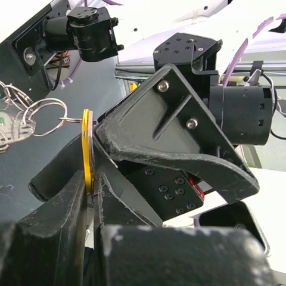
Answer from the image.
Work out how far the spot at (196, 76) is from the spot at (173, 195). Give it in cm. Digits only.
13

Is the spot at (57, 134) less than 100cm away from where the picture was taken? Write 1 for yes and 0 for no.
1

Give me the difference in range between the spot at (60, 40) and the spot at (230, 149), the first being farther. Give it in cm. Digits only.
29

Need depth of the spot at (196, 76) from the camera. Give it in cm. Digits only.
28

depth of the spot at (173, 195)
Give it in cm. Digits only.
20

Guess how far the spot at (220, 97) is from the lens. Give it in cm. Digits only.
25

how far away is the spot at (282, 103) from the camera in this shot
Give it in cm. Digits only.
70

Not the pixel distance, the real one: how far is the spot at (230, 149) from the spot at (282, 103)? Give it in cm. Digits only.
61

